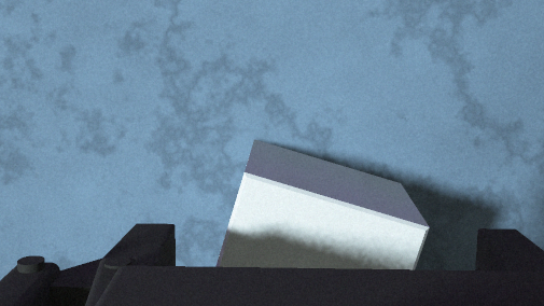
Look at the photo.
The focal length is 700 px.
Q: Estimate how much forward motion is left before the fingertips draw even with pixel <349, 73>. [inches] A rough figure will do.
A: 2
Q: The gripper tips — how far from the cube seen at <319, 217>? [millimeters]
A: 12
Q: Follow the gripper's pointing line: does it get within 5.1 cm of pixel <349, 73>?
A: Yep
